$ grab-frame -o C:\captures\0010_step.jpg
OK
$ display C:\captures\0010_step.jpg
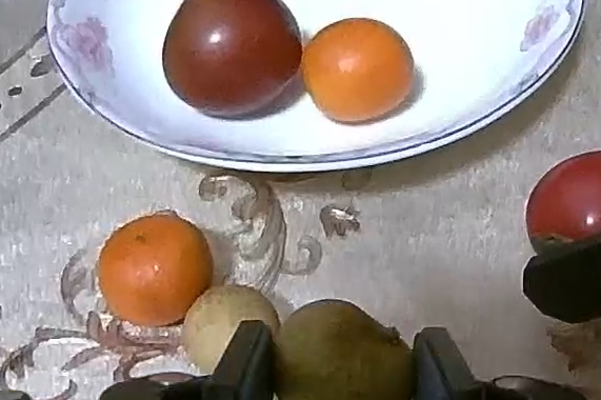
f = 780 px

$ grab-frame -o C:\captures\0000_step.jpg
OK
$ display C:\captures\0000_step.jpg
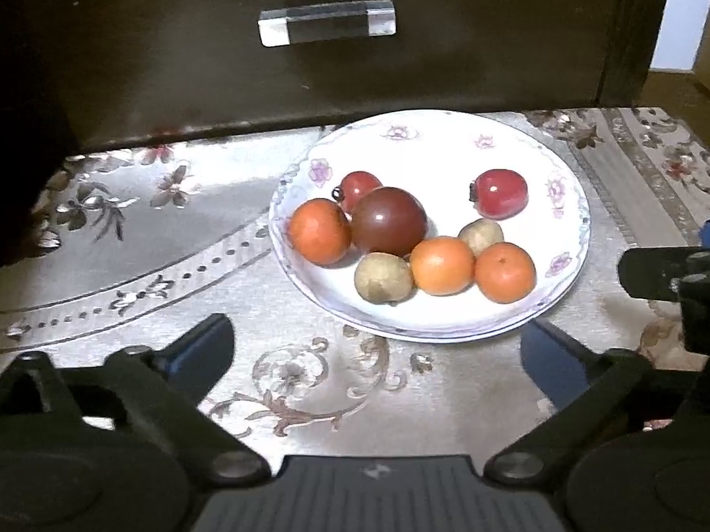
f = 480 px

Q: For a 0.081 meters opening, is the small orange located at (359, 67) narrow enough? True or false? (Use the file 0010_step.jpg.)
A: True
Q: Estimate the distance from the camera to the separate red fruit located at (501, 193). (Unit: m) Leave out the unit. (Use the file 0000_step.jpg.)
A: 0.273
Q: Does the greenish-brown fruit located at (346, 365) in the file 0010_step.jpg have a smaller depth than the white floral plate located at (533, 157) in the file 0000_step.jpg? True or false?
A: True
